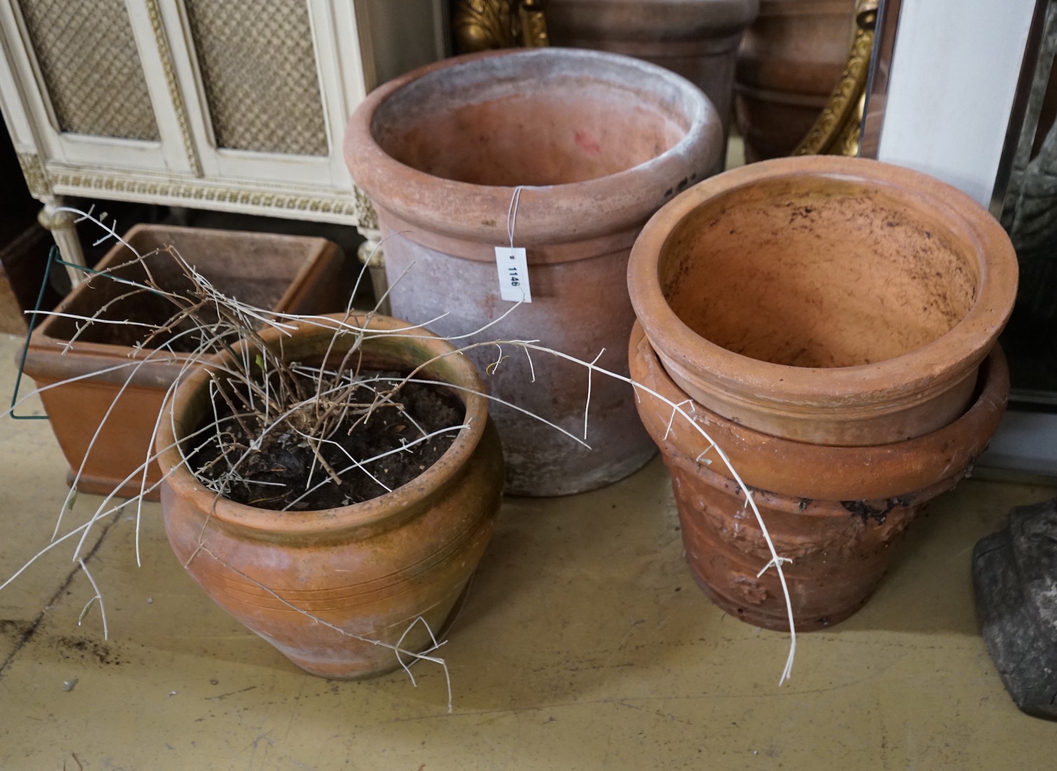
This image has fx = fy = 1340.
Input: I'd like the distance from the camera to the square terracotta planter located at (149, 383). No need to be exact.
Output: The z-distance from the camera to the square terracotta planter located at (149, 383) is 161 centimetres.
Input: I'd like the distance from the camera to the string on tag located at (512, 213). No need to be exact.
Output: The z-distance from the camera to the string on tag located at (512, 213) is 147 centimetres.
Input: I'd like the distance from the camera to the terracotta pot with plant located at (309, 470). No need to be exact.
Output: The z-distance from the camera to the terracotta pot with plant located at (309, 470) is 146 centimetres.
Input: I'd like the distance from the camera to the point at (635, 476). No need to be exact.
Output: The z-distance from the camera to the point at (635, 476) is 178 centimetres.
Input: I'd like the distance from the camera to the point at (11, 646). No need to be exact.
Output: The z-distance from the camera to the point at (11, 646) is 157 centimetres.
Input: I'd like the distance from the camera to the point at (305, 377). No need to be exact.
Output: The z-distance from the camera to the point at (305, 377) is 155 centimetres.
